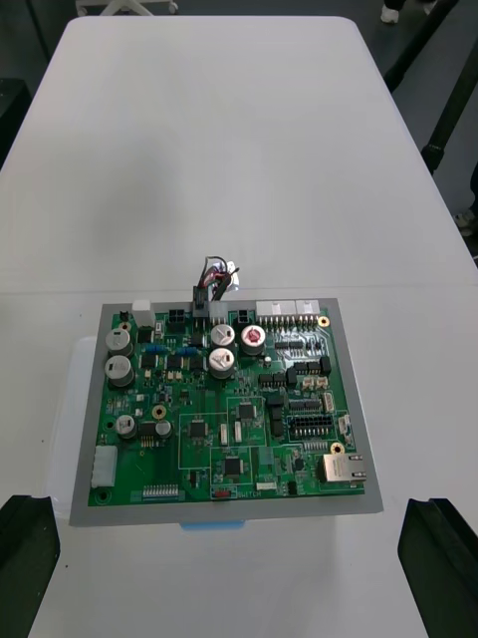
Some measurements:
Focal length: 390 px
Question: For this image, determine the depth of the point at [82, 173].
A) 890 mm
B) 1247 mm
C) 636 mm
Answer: C)

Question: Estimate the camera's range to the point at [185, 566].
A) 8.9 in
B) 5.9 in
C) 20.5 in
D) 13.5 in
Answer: D)

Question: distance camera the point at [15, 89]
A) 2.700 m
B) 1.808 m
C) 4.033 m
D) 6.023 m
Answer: B)

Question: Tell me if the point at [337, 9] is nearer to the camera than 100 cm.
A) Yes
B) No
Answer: B)

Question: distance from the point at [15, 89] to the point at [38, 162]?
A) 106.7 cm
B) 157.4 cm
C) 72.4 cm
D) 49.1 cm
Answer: B)

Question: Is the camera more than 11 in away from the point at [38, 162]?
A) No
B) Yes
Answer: B)

